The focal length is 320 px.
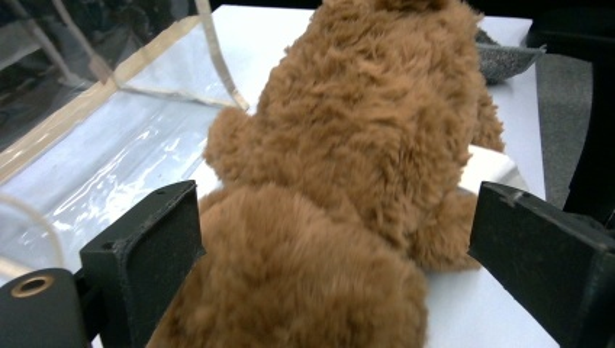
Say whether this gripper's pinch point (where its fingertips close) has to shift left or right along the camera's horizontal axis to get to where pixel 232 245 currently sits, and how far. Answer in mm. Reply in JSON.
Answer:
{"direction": "left", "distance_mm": 37}

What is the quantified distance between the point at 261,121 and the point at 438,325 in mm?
168

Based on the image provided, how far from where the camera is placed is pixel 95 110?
1.313 feet

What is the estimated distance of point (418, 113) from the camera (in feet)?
0.442

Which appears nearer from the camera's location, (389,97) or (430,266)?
(389,97)

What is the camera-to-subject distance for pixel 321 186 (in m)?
0.131

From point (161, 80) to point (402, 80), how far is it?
35.3cm

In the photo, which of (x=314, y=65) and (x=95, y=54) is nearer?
(x=314, y=65)

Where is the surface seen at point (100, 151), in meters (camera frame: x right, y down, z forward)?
(-0.230, -0.025, 0.347)

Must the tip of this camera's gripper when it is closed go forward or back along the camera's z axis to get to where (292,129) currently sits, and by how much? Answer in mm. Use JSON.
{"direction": "forward", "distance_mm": 27}

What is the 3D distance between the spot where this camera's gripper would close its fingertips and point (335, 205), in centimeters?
1.6

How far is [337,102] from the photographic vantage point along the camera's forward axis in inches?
5.39

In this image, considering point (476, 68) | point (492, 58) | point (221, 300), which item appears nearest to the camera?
point (221, 300)

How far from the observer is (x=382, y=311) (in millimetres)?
111

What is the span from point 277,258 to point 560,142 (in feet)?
4.555

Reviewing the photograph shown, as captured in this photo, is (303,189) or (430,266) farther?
(430,266)

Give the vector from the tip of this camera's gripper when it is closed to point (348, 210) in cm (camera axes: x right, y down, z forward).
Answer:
(0.7, 0.8, 1.5)

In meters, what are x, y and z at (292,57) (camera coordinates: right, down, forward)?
(-0.008, -0.060, 0.161)

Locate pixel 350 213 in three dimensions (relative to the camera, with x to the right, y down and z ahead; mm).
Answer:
(17, 16, 129)

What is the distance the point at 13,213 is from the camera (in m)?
0.304

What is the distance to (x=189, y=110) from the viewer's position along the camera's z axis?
1.232 ft

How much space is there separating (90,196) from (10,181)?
109 millimetres

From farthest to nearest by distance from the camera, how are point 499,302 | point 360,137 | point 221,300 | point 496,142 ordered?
point 496,142, point 499,302, point 360,137, point 221,300

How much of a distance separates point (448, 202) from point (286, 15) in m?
0.461

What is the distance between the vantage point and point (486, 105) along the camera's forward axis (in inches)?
8.54

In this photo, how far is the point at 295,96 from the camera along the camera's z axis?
0.475 feet

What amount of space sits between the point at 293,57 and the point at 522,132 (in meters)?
0.250
